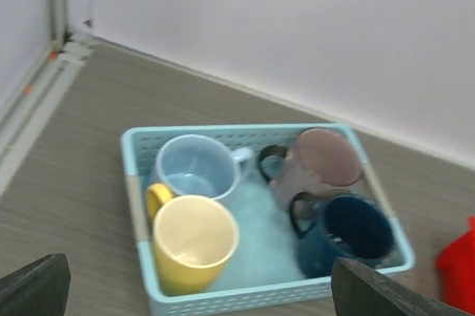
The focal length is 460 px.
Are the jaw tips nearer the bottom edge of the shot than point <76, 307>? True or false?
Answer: false
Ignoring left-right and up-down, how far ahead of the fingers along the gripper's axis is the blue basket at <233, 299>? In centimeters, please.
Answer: 14.2 cm
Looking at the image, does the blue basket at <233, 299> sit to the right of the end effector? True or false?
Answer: true
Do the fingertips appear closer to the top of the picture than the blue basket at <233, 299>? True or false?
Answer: true
